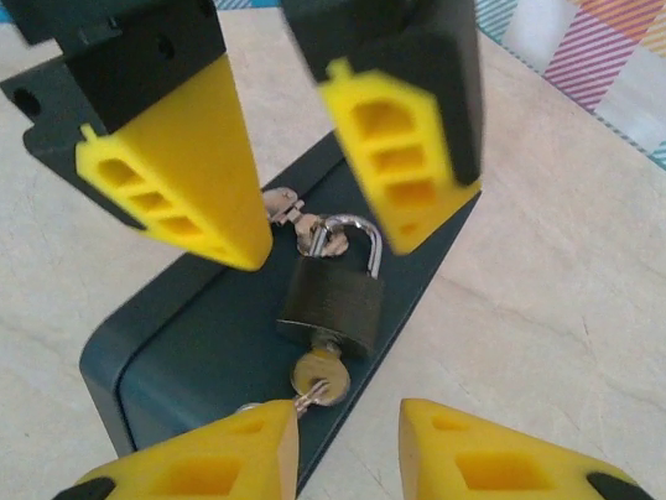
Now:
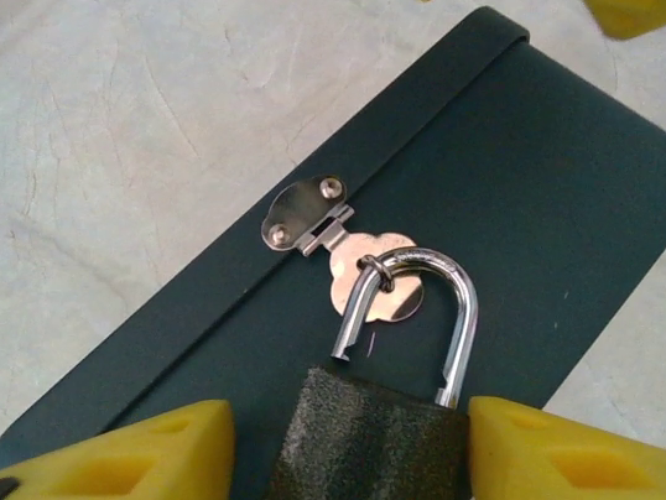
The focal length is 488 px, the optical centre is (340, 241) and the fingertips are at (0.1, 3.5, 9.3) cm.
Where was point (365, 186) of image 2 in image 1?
[305, 194]
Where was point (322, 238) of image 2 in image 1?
[289, 216]
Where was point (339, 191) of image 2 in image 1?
[293, 195]
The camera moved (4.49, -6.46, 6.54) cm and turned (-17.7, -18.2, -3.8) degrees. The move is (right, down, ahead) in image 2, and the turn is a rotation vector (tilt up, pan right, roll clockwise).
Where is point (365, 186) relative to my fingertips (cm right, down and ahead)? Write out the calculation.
Match in image 1: (305, 194)
Lens distortion: small
With the camera's turn undone = (305, 194) rotated by (17.7, 18.2, 3.8) degrees = (477, 29)
Shift in y = 29 − 186 = -157 px
Pixels from centre = 29 − 241 = -212 px
Depth = (focal length × move down − pixels from centre × move ahead) ÷ shift = (488 × (-6.46) − (-212) × 6.54) ÷ (-157) = (-3152.48 − (-1386.48)) ÷ (-157) = -1766 ÷ (-157) = 11.2 cm
Right of the camera = (x − centre x) × depth ÷ focal length = (365 − 340) × 11.2 ÷ 488 = 0.6 cm
Down from the camera = (y − centre y) × depth ÷ focal length = (186 − 241) × 11.2 ÷ 488 = -1.3 cm
From the fingertips = (right, down, depth) − fingertips = (0.6, -1.3, 11.2) − (0.1, 3.5, 9.3) = (0.5, -4.8, 1.9) cm
Between the fingers? no
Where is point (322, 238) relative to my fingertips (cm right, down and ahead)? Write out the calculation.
Match in image 1: (289, 216)
Lens distortion: small
With the camera's turn undone = (289, 216) rotated by (17.7, 18.2, 3.8) degrees = (456, 56)
Shift in y = 56 − 238 = -182 px
Pixels from centre = 56 − 241 = -185 px
Depth = (focal length × move down − pixels from centre × move ahead) ÷ shift = (488 × (-6.46) − (-185) × 6.54) ÷ (-182) = (-3152.48 − (-1209.9)) ÷ (-182) = -1942.58 ÷ (-182) = 10.7 cm
Right of the camera = (x − centre x) × depth ÷ focal length = (322 − 340) × 10.7 ÷ 488 = -0.4 cm
Down from the camera = (y − centre y) × depth ÷ focal length = (238 − 241) × 10.7 ÷ 488 = -0.1 cm
From the fingertips = (right, down, depth) − fingertips = (-0.4, -0.1, 10.7) − (0.1, 3.5, 9.3) = (-0.5, -3.6, 1.4) cm
Between the fingers? no
